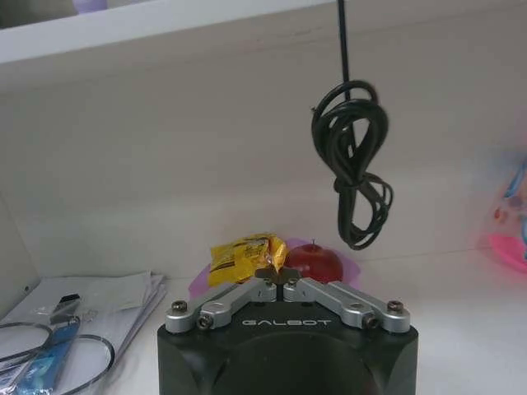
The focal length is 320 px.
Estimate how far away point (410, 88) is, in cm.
41.1
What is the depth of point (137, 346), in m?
0.408
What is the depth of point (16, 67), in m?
0.232
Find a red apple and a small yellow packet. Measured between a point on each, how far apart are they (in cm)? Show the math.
Red apple: pixel (317, 262), depth ≈ 39.1 cm
Small yellow packet: pixel (236, 259), depth ≈ 41.3 cm
Offset in the image plane ≈ 9.9 cm
Depth offset = 41.3 - 39.1 = 2.2 cm
Total distance = √(offset in the image plane² + depth offset²) = √(9.9² + 2.2²) = 10.1 cm
